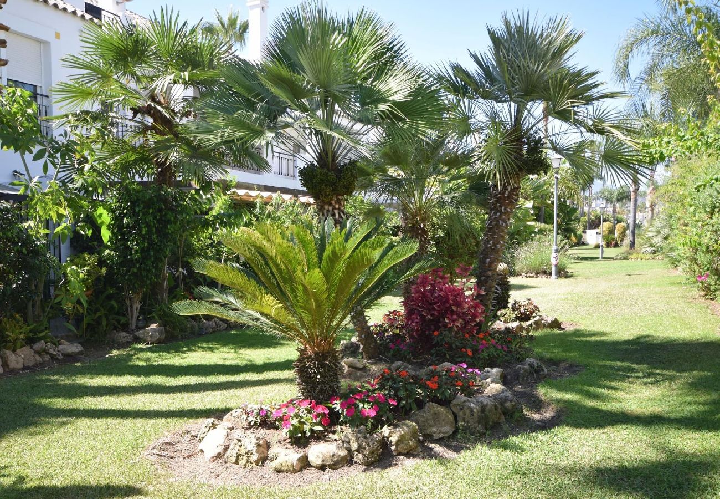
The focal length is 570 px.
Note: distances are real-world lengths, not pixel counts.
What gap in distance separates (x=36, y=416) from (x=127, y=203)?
4.88 meters

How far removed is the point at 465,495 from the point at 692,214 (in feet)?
35.0

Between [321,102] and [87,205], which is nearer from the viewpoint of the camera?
[87,205]

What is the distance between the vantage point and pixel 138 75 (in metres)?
10.1

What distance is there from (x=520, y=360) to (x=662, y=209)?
18940 mm

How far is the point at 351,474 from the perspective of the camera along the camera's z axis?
457 cm

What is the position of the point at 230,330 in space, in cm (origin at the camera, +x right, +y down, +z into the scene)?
(-271, 169, 1181)

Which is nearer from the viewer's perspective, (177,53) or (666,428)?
(666,428)

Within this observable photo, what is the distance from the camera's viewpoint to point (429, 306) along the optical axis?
7.89 meters

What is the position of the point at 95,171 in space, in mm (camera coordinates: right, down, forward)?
(-3661, -1077, 7832)

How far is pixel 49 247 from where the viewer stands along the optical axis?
9023 millimetres

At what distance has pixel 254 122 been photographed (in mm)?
7535

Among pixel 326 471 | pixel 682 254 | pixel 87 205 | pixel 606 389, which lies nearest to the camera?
pixel 326 471

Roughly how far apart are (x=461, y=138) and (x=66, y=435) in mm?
6393

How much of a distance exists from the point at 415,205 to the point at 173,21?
5.35 metres

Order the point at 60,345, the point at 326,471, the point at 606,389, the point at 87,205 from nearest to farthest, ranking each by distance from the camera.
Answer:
1. the point at 326,471
2. the point at 87,205
3. the point at 606,389
4. the point at 60,345

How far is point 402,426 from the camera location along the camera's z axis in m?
5.02

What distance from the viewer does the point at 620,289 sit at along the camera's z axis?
15656mm

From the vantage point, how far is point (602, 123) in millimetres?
8352

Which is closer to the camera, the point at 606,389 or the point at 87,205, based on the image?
the point at 87,205

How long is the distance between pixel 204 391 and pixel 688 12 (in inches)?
266

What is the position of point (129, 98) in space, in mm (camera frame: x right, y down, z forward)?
(-3969, -2587, 9734)

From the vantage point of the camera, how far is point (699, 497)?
13.0 ft
